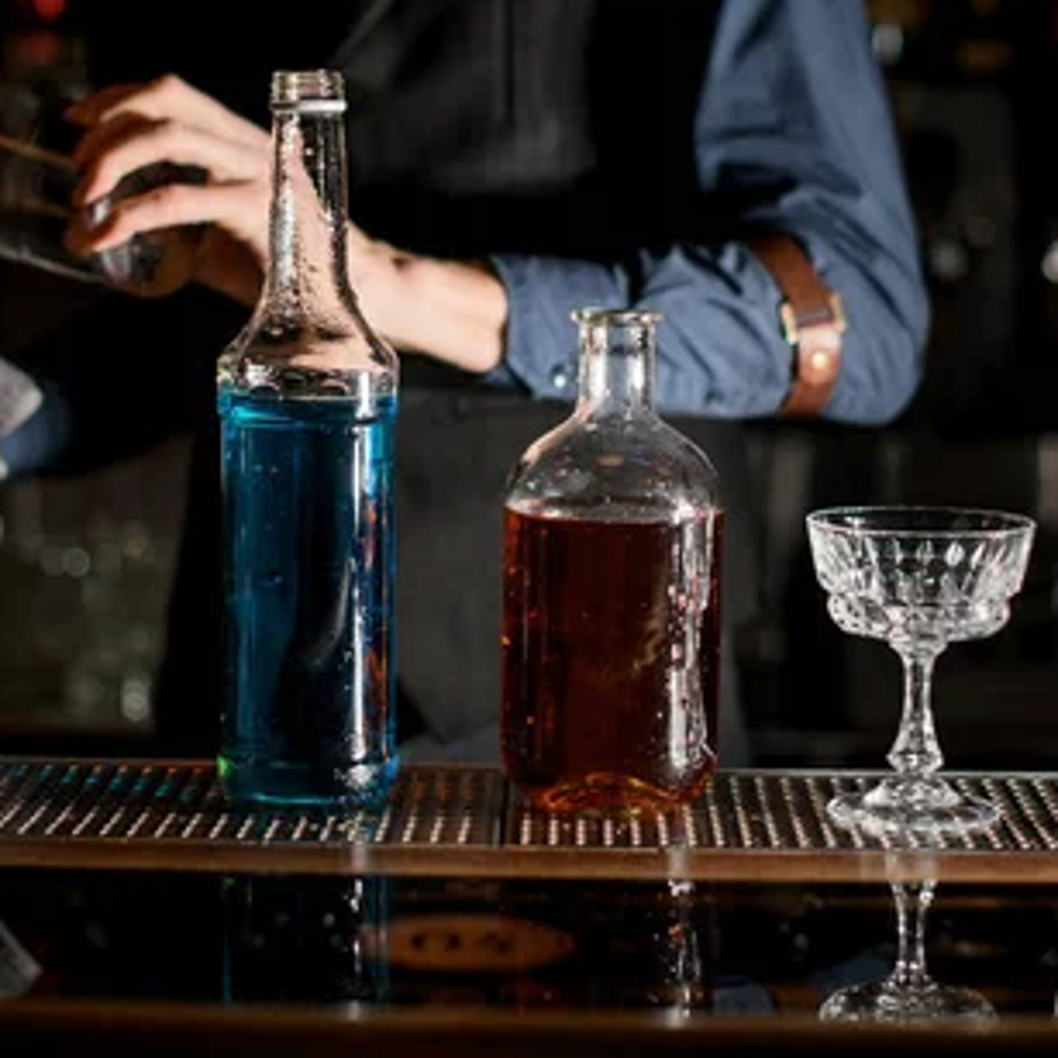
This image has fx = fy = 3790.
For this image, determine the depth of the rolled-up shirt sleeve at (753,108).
1.99 metres
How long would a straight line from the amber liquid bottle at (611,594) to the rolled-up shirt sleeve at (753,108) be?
0.52 metres
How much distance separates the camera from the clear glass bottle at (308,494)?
1.53 metres
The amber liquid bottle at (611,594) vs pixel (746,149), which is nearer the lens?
the amber liquid bottle at (611,594)
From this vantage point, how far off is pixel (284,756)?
1.56 metres
